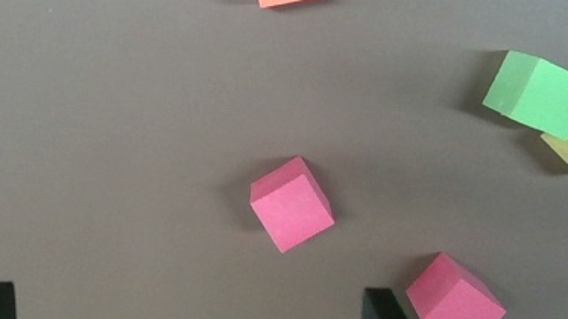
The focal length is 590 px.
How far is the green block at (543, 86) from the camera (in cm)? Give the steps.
True span ≈ 6.0 cm
Edge pixels: (526, 124), (554, 63)
Apparent span = √((554 − 526)² + (124 − 63)²) = 67 px
Depth = focal length × true span ÷ apparent span = 590 × 6.0 ÷ 67 = 52.8 cm
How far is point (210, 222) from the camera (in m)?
0.634
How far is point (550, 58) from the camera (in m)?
0.583
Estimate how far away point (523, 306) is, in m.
0.637
